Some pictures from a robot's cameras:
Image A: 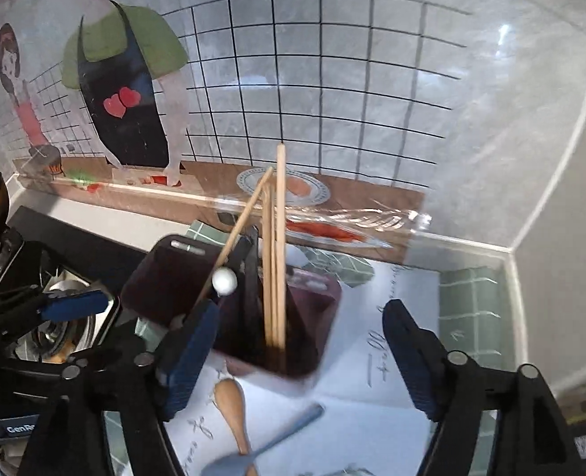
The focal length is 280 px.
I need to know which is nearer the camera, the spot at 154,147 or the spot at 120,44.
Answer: spot at 120,44
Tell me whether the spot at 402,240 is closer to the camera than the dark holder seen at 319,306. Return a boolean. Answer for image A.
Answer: false
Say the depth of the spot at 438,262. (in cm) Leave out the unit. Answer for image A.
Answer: 32.3
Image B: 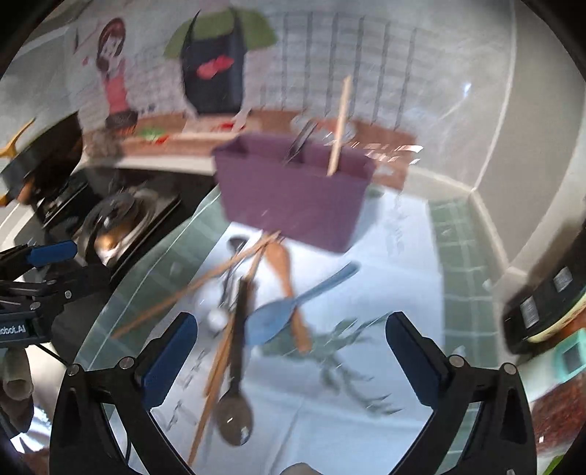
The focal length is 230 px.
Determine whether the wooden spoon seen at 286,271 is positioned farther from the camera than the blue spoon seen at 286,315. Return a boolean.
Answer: true
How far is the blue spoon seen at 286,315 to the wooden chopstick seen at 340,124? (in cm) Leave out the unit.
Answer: 22.8
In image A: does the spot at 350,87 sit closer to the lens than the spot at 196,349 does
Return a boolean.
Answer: false
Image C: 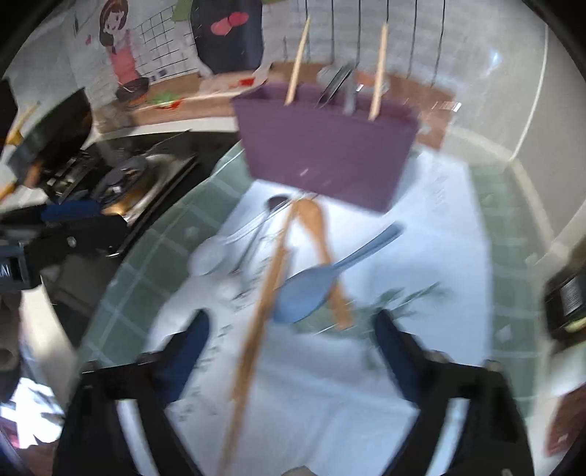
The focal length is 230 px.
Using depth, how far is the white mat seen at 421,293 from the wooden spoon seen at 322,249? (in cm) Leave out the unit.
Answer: 10.1
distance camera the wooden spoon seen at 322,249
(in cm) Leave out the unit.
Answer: 20.6
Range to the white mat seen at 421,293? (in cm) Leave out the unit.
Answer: 17.7
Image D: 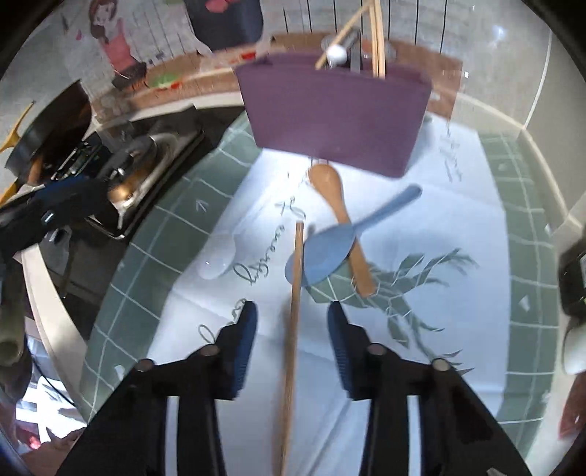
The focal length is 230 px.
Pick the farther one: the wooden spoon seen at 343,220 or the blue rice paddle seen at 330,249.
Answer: wooden spoon
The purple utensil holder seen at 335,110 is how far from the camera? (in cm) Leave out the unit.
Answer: 17.0
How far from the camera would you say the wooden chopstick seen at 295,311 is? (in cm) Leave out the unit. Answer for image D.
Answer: 15.5
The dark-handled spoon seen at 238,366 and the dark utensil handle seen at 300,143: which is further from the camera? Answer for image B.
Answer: dark utensil handle
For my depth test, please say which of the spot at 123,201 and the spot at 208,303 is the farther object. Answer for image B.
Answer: spot at 123,201
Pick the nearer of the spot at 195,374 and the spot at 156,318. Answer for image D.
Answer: spot at 195,374
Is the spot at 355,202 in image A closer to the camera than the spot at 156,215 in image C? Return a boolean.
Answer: false
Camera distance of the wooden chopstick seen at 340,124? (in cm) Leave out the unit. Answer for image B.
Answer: 24.3
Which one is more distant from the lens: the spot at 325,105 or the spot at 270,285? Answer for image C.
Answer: spot at 325,105
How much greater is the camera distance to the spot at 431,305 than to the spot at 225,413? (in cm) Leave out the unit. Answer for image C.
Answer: 4.0
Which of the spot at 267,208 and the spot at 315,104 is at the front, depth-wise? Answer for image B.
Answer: spot at 267,208
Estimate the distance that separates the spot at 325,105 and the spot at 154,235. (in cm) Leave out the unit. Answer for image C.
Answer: 23.5
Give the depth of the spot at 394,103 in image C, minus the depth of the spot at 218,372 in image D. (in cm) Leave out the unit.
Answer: 11.5
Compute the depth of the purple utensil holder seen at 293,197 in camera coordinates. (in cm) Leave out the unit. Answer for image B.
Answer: 23.9
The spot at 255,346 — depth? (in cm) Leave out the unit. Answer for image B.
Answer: 19.7
